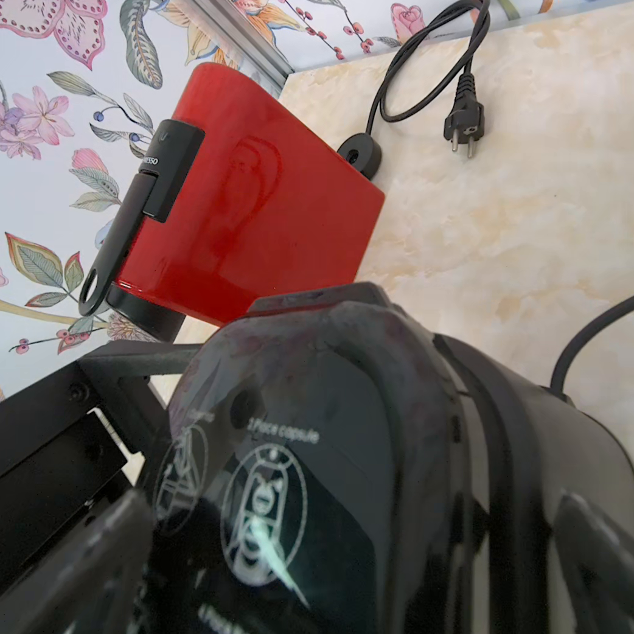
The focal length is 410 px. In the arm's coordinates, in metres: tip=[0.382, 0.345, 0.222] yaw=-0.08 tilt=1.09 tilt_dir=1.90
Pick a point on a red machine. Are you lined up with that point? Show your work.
Red machine: at (246, 218)
Going straight down, the gripper lands at: (354, 521)
Offset right in the picture ≈ -0.177 m
Offset up in the picture ≈ 0.208 m
Picture right, in the arm's axes = (cos(yaw), sin(yaw)) = (cos(-0.08), sin(-0.08)) = (0.997, -0.080)
Picture up, in the arm's axes = (-sin(yaw), cos(yaw)) = (0.080, 0.997)
Move = offset right × picture right + offset up × picture up = -0.177 × (0.997, -0.080) + 0.208 × (0.080, 0.997) = (-0.160, 0.222) m
Goal = tip + move = (0.382, 0.345) + (-0.160, 0.222) = (0.222, 0.567) m
Length of the move = √((-0.160)² + 0.222²) = 0.274 m
Lined up (within 0.02 m)? 0.274 ≥ 0.02, so no
